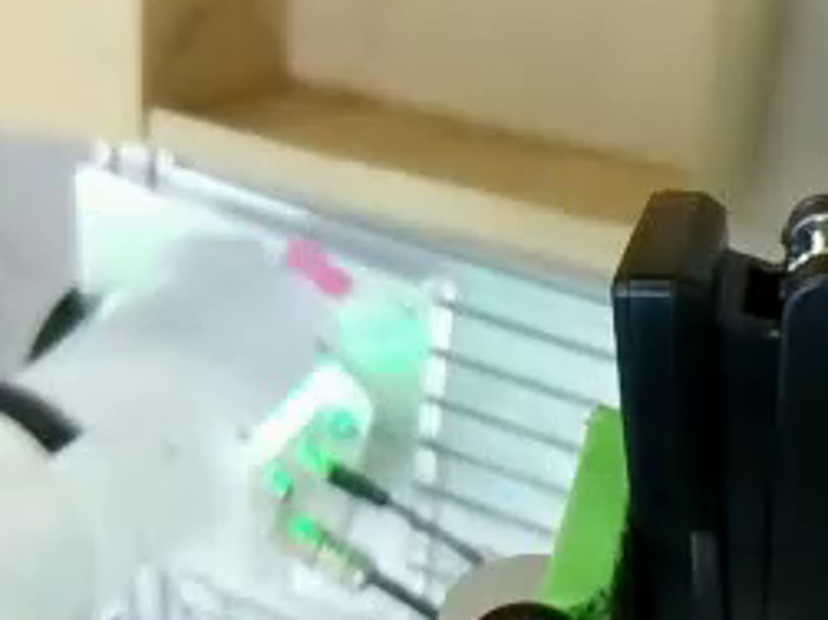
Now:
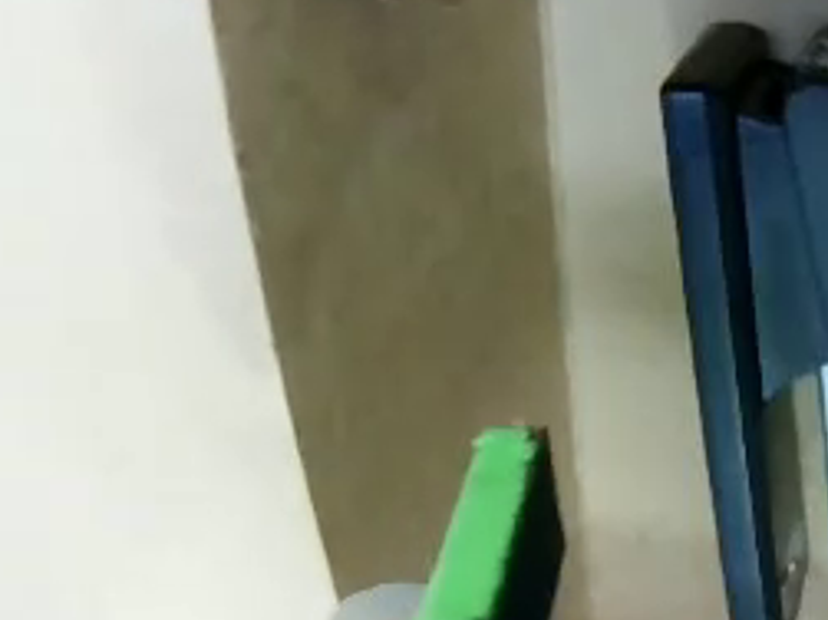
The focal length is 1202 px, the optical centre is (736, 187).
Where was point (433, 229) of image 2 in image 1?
out of view
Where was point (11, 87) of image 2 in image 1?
out of view
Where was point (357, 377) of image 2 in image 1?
out of view
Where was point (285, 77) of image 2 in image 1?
out of view
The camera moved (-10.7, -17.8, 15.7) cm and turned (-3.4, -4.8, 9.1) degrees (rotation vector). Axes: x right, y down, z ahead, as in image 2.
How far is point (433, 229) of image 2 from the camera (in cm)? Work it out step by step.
In image 1: out of view, so can't triangulate
Depth: about 18.4 cm
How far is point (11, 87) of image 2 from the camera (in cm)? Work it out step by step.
In image 1: out of view, so can't triangulate
Depth: about 13.7 cm
